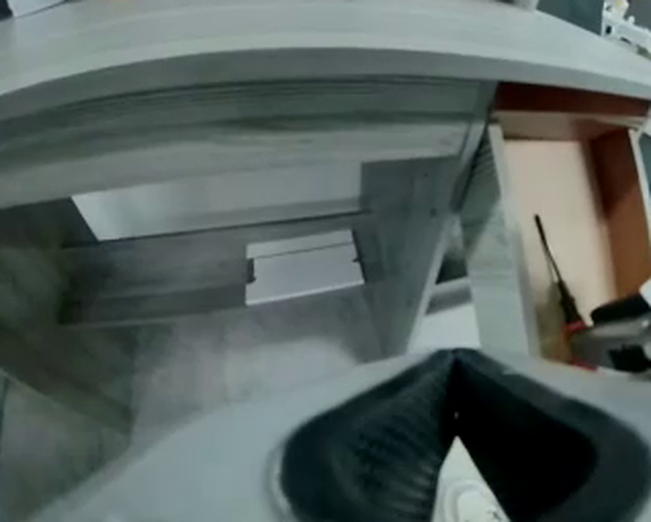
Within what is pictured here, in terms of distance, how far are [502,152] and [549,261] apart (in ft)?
0.430

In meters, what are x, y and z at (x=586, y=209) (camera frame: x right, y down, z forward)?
(0.269, -0.045, 0.245)

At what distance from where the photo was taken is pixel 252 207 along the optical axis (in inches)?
26.95

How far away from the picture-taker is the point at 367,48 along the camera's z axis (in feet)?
0.325

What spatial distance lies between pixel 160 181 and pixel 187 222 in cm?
53.8

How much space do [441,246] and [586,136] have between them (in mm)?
199

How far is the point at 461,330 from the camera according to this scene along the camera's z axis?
584 mm

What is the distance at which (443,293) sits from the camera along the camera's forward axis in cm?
40.5

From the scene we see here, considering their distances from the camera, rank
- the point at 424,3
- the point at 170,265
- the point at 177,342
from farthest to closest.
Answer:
the point at 177,342 > the point at 170,265 > the point at 424,3

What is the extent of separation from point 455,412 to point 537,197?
234mm

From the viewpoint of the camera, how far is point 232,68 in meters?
0.102

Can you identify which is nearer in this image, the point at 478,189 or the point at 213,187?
the point at 478,189

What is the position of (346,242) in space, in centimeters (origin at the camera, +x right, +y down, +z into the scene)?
(4.0, -3.5, 61.5)

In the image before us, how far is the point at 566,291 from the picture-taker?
234 millimetres

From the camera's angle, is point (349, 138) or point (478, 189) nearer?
point (349, 138)

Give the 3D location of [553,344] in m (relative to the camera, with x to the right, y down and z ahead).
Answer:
(0.201, 0.089, 0.235)

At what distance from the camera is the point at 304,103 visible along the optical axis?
0.157 metres

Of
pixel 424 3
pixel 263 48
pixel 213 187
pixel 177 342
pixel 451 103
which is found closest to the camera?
pixel 263 48

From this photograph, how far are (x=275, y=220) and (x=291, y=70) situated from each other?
59.1cm

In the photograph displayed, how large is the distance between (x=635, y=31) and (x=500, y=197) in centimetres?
266.2

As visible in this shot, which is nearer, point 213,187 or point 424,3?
point 424,3

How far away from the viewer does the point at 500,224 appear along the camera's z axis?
193mm

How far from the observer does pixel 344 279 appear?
0.574 meters
